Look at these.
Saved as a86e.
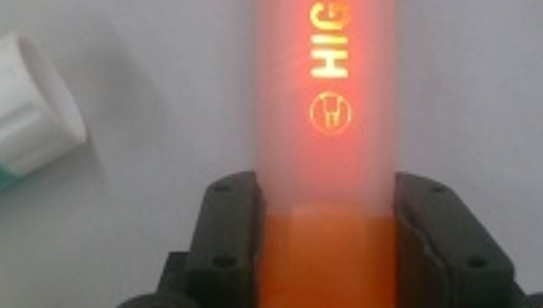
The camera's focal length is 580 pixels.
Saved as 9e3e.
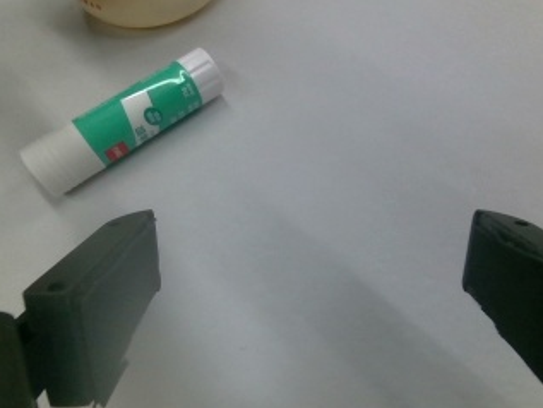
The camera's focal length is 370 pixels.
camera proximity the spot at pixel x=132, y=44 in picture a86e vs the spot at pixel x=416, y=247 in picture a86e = spot at pixel x=416, y=247 in picture a86e
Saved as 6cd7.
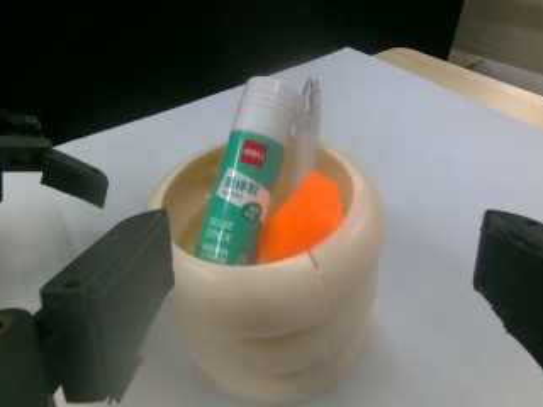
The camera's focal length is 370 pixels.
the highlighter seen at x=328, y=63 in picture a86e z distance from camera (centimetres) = 8.2
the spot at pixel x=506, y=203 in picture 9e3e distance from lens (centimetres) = 15.8
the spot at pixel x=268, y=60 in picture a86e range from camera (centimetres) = 8.5
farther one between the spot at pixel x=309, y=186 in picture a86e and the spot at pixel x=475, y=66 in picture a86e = spot at pixel x=475, y=66 in picture a86e
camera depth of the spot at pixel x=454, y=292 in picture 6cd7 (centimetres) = 21.3
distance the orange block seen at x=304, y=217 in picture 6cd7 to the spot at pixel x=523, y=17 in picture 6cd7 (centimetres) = 159.9
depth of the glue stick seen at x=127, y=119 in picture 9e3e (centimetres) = 17.0
